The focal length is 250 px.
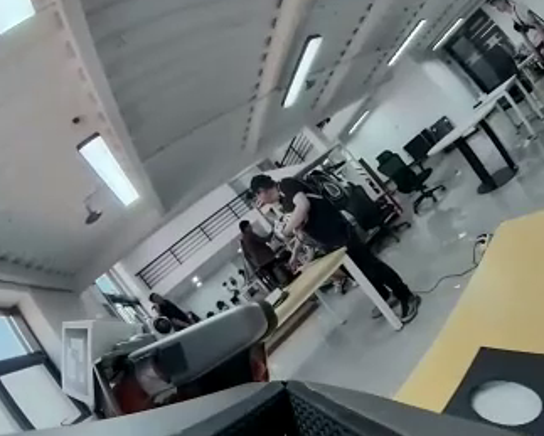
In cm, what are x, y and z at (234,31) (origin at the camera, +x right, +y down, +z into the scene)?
(-36.8, -182.3, 224.3)

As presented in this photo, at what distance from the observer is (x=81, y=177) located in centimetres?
226.4

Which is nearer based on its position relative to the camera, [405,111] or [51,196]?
[51,196]

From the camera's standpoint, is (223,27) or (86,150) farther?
(223,27)

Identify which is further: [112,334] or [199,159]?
[199,159]

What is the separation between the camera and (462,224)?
2.279 metres

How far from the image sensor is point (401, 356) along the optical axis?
4.533 feet

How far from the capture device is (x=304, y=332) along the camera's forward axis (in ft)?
10.144

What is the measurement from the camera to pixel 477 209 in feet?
7.422

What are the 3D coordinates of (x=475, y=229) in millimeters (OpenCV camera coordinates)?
(1893, 56, 1980)

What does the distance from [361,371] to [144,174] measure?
9.308ft

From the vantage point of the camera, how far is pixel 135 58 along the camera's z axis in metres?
1.769

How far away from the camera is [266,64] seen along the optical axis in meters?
3.005

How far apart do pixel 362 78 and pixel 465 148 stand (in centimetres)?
319.5

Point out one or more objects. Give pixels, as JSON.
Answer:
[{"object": "box", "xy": [512, 399]}]

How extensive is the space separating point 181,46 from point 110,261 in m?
3.138

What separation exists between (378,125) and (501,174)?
3.033 meters

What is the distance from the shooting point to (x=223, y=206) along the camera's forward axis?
479.7cm
